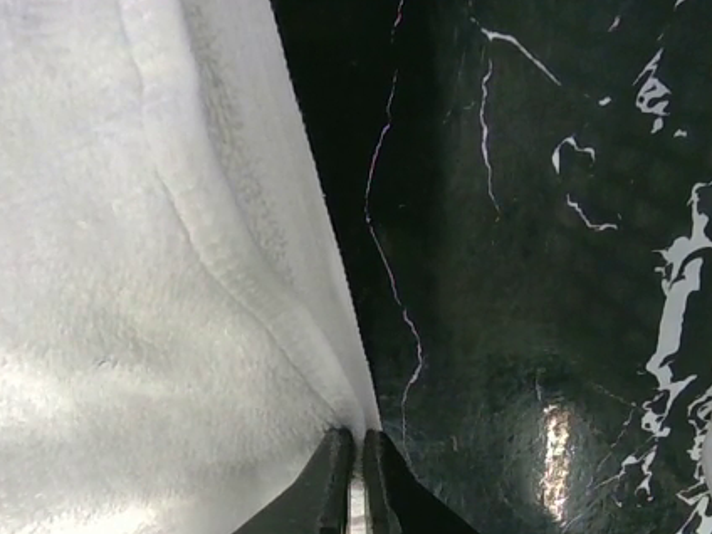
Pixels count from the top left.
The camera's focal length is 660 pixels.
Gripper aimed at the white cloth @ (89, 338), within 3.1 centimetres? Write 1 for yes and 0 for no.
0

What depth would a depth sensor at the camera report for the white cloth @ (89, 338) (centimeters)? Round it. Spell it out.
twelve centimetres

